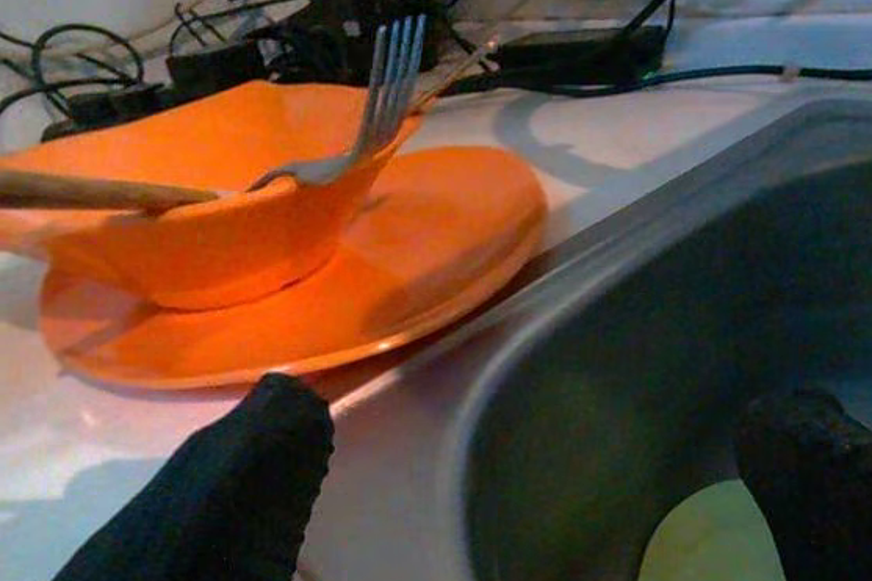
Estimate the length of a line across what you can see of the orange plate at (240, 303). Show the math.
Physical span ≈ 20.8 cm
Endpoints: (63, 361), (546, 204)
Span in the image = √((546 - 63)² + (361 - 204)²) = 508 px
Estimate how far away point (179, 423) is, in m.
0.216
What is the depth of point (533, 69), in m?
0.520
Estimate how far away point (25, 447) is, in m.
0.220
